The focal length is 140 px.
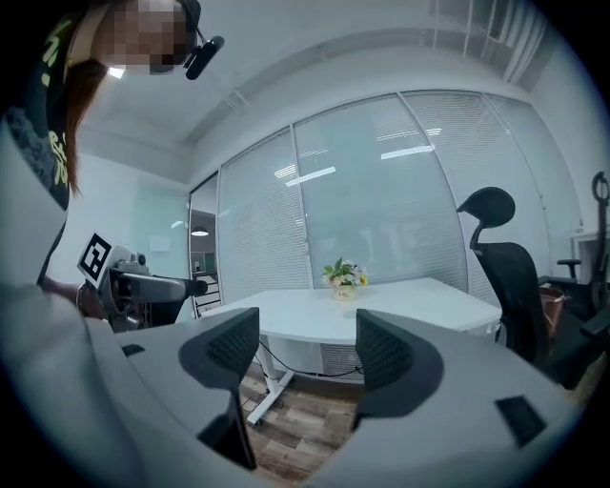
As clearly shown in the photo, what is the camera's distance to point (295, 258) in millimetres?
1114

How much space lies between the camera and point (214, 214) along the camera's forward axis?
1.691 m

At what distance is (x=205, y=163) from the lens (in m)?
1.837

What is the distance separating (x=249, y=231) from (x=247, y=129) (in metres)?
1.390

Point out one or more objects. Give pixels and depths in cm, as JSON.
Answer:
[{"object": "table", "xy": [381, 306], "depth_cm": 50.8}]

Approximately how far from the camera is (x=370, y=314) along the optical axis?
82 mm

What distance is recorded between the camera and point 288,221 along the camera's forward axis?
116.9 cm

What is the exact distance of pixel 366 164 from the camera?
955mm

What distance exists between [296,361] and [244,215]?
1.448m

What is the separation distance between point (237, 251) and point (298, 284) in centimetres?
74.1

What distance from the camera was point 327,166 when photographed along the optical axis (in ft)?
3.527

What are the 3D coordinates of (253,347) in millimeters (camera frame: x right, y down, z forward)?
(-34, 69, 78)

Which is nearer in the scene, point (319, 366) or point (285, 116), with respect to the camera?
point (319, 366)

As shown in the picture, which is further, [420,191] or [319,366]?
[319,366]

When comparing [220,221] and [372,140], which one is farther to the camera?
[220,221]

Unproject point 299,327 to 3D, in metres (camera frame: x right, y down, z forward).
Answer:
(-0.021, 0.294, 0.448)

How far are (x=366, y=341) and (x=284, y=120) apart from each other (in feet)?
6.061

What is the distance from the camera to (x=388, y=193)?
885 mm
